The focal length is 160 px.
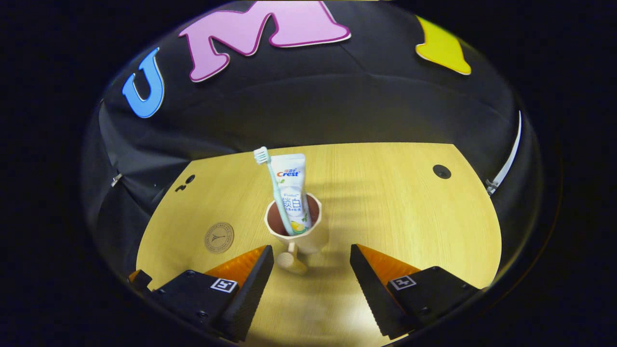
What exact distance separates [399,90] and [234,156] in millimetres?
581

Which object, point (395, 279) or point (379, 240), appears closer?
point (395, 279)

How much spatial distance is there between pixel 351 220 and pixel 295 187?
13.5cm

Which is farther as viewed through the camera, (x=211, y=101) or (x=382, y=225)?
(x=211, y=101)

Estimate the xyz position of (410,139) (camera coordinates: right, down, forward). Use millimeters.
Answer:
(300, -127, 372)

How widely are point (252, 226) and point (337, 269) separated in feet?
0.640

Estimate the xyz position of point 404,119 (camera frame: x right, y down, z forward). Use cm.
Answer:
(24.5, -16.8, 31.8)

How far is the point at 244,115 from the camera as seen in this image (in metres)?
0.355

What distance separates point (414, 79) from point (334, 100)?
0.205 meters

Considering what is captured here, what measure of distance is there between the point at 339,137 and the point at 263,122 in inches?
8.38

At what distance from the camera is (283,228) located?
8.83 inches

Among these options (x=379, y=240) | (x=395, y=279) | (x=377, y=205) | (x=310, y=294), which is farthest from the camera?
(x=377, y=205)

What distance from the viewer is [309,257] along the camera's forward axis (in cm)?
22.8

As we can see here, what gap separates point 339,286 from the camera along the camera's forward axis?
17.8 cm

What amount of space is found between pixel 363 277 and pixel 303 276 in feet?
0.498

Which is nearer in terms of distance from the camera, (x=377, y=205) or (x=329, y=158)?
(x=377, y=205)

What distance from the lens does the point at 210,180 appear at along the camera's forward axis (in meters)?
0.458

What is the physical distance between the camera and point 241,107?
330mm

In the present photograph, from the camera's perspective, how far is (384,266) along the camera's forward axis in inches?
3.47

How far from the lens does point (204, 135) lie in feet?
1.417

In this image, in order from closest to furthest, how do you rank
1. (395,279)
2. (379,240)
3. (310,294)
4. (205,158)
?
(395,279), (310,294), (379,240), (205,158)

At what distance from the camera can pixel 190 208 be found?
0.376 meters

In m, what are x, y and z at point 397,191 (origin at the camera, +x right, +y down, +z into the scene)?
(0.185, 0.033, 0.283)
